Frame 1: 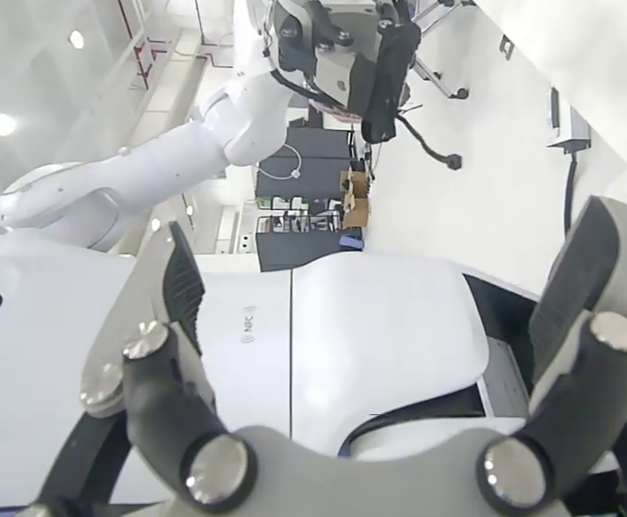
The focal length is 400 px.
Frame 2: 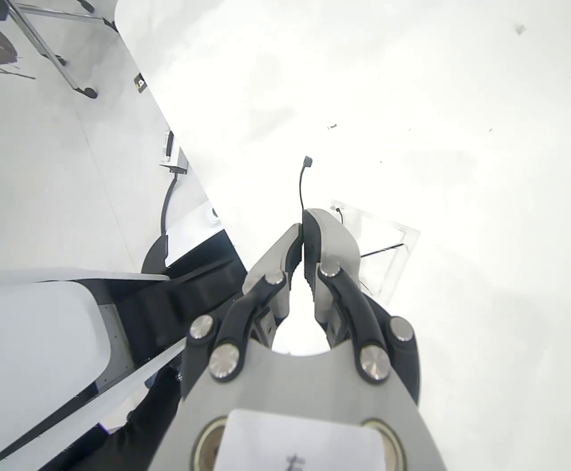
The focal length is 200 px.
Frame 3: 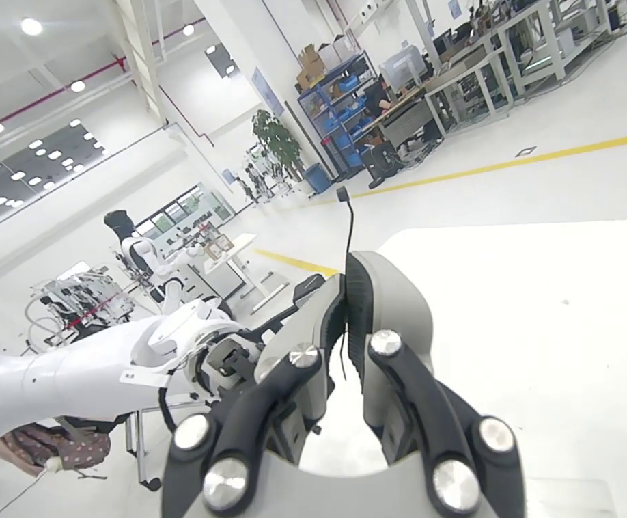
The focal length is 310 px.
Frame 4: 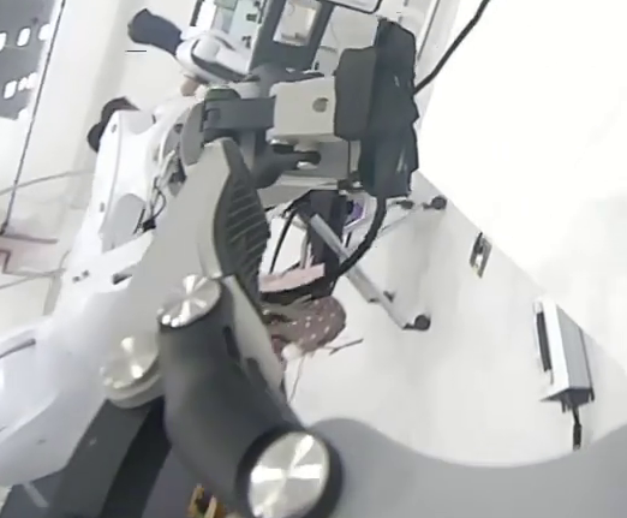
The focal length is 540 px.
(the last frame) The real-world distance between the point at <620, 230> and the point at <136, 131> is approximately 305 mm.
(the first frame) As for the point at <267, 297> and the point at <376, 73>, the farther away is the point at <267, 297>.
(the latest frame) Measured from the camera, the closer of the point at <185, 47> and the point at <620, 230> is the point at <620, 230>.
